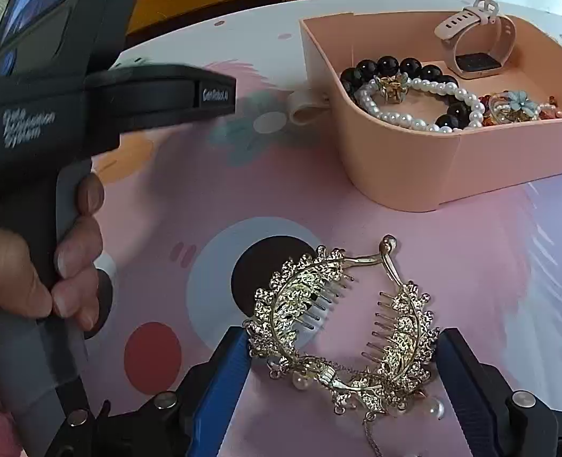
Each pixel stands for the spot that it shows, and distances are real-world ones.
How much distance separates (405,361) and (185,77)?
0.436ft

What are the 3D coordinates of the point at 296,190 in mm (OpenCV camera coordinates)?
(8, -20, 174)

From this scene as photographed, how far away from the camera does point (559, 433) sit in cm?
4.6

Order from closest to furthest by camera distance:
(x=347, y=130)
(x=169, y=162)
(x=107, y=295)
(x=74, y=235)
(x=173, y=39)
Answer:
(x=74, y=235), (x=347, y=130), (x=107, y=295), (x=169, y=162), (x=173, y=39)

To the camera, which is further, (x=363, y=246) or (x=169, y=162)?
(x=169, y=162)

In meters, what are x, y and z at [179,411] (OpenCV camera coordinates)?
(-0.028, 0.046, 0.073)

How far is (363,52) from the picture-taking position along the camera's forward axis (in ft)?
0.699

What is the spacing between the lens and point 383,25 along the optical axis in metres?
0.196

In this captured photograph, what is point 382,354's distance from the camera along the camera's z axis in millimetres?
120

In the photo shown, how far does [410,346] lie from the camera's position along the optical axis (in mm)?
117

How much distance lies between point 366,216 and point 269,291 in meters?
0.059

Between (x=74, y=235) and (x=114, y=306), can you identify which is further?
(x=114, y=306)

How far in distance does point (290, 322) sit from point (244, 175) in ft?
0.302

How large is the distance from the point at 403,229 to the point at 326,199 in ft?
0.140

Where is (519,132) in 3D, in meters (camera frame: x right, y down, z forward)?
(0.104, -0.046, 0.113)

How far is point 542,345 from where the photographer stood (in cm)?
10.3

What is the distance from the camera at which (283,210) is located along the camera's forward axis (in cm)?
16.9

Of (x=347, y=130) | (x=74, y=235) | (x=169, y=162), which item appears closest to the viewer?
(x=74, y=235)

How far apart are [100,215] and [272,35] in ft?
0.745

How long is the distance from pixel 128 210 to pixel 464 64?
0.860ft

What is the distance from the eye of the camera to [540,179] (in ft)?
0.480

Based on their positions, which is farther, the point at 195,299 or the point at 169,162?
the point at 169,162

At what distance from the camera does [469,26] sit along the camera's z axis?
0.171 meters
